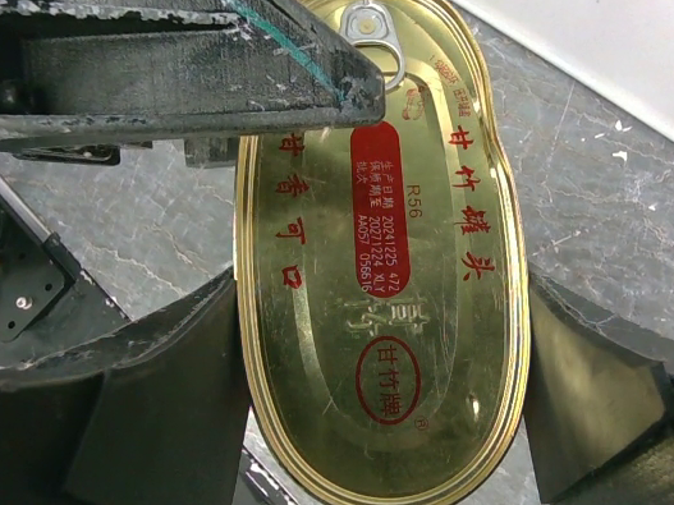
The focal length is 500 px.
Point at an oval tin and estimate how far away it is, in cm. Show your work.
Pixel: (381, 271)
Edge pixels: (236, 258), (521, 233)
Apparent size = sqrt((521 - 236)**2 + (258 - 233)**2) = 286 px
Real size ~ 7.0 cm
Depth = focal length * real size / apparent size = 500 * 7.0 / 286 = 12.2 cm
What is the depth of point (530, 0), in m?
0.364
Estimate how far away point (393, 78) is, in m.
0.142
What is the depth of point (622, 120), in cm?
39.2
